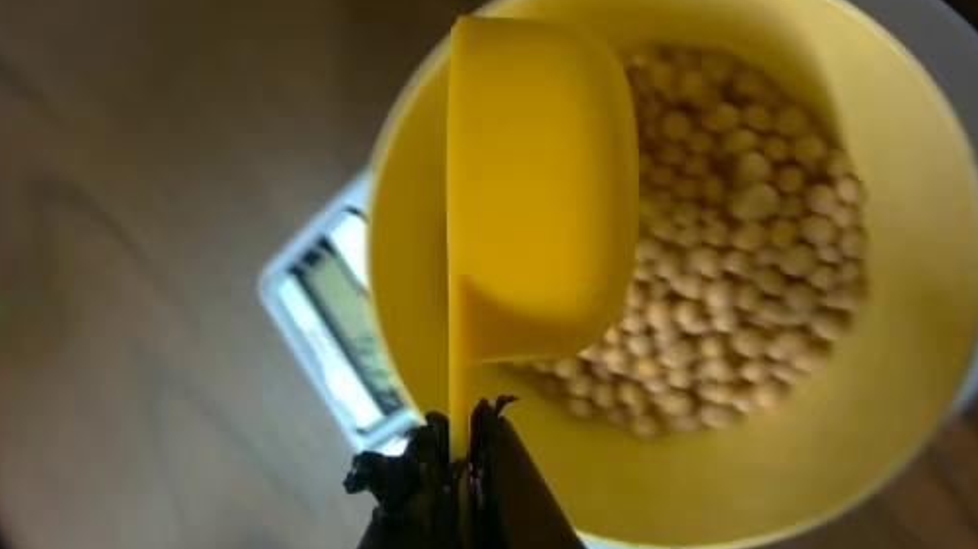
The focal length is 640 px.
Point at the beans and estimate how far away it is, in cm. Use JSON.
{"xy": [735, 291], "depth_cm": 15.0}
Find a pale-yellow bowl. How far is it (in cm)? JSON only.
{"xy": [922, 387], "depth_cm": 11.8}
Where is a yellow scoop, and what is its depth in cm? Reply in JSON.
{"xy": [539, 173], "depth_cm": 9.4}
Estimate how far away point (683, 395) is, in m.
0.157
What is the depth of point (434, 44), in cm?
22.9
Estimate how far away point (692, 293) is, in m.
0.154
